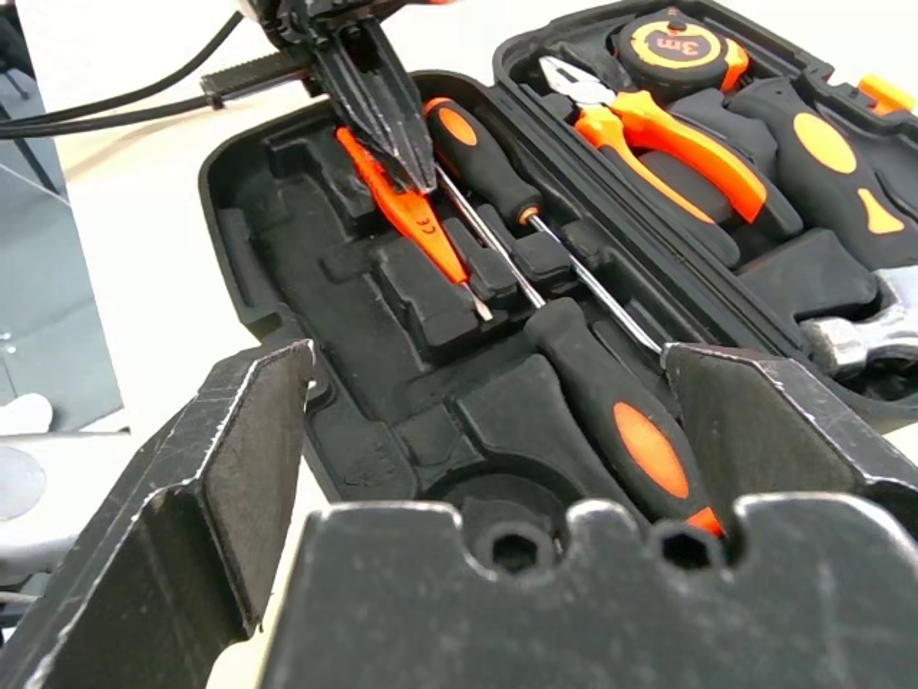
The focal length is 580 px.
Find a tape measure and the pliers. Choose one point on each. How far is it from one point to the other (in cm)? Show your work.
Tape measure: pixel (670, 53), depth ≈ 28.6 cm
Pliers: pixel (623, 121), depth ≈ 26.4 cm
Offset across the image ≈ 5.2 cm
Depth offset = 28.6 − 26.4 = 2.2 cm
Straight-line distance = √(offset across the image² + depth offset²) = √(5.2² + 2.2²) = 5.6 cm
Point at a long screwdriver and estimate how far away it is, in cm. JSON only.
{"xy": [469, 150], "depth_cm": 25.4}
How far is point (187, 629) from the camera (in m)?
0.060
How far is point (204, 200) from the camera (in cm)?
23.5
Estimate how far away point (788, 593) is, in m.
0.043
